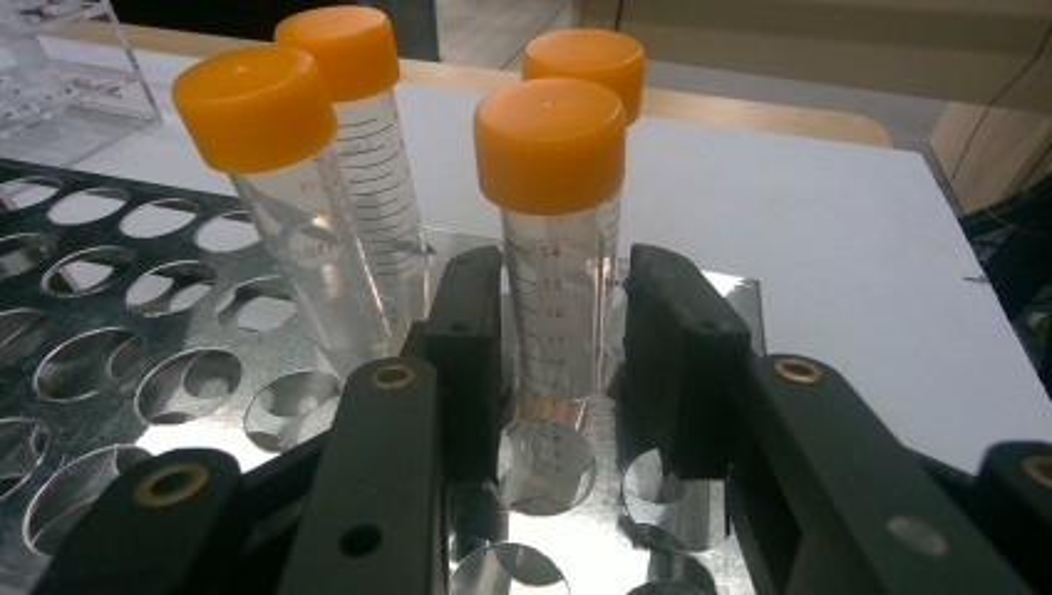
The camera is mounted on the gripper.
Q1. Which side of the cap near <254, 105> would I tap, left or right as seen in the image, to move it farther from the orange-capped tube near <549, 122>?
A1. Right

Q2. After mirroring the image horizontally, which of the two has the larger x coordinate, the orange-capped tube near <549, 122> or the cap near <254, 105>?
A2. The cap

